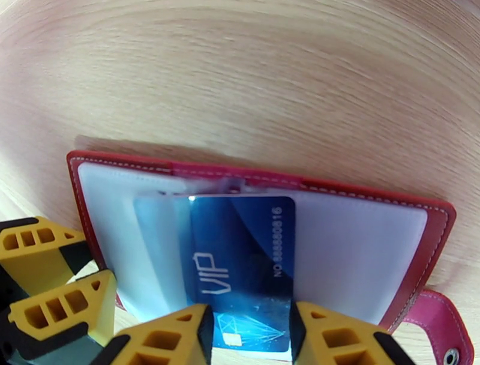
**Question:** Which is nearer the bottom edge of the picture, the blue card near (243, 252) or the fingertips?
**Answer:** The fingertips

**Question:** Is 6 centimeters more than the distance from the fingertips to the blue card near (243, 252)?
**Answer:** Yes

